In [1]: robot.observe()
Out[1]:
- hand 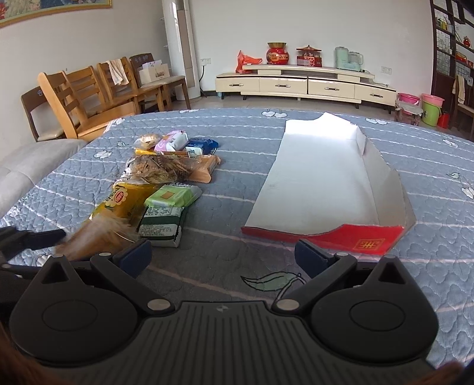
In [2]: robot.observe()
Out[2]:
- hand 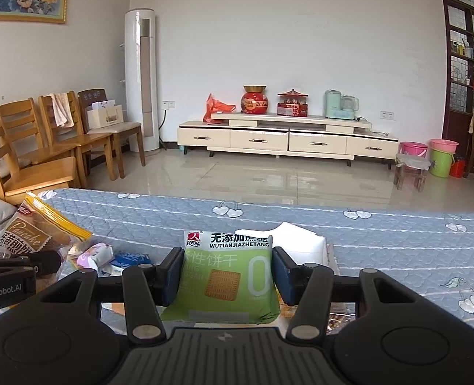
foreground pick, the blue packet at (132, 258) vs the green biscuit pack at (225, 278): the green biscuit pack
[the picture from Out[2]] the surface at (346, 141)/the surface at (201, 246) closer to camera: the surface at (201, 246)
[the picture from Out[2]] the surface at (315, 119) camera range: 250.3 centimeters
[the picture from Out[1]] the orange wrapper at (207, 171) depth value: 33.7 centimeters
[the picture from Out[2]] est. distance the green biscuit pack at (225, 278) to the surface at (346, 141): 269.3 centimeters
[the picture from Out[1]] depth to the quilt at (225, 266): 20.7 centimeters
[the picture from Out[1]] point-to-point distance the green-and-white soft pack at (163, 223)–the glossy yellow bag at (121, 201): 7.0 centimeters
